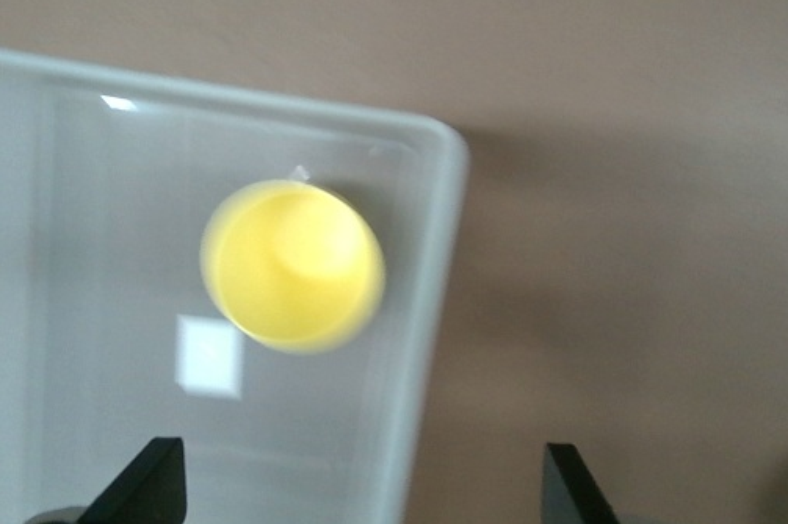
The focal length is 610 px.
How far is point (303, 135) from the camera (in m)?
0.349
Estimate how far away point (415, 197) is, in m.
0.357
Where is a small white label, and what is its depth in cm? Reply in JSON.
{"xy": [209, 343], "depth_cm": 37.2}
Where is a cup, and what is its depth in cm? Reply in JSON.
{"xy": [293, 268], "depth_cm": 36.1}
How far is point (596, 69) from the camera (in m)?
0.343
